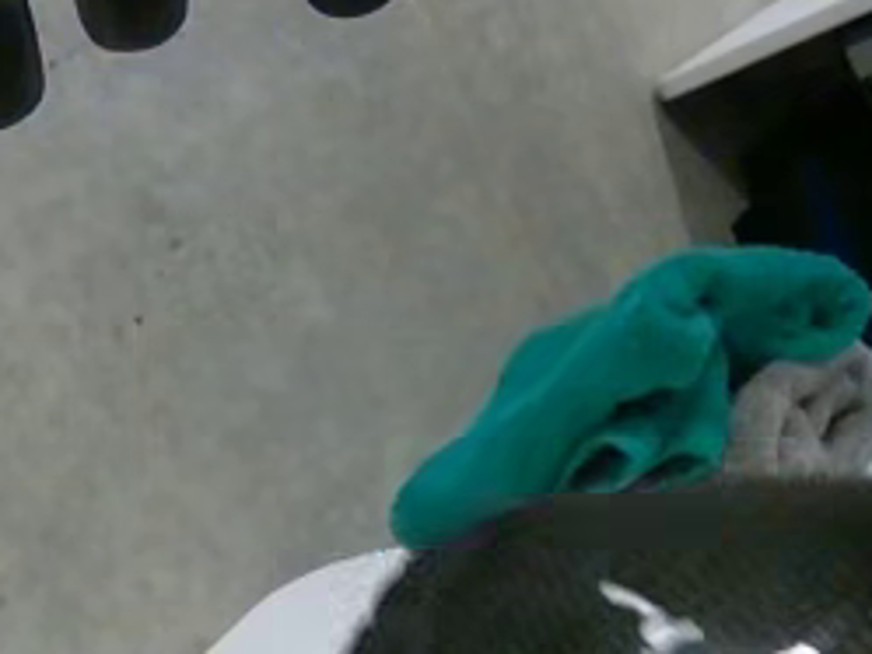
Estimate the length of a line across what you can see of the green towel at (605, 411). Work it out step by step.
True size ≈ 24.6 cm
Endpoints: (398, 531), (850, 271)
Size in pixels = √((850 - 398)² + (531 - 271)²) = 521 px
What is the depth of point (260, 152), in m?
1.078
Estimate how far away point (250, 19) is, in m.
1.102
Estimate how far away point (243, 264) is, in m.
1.034
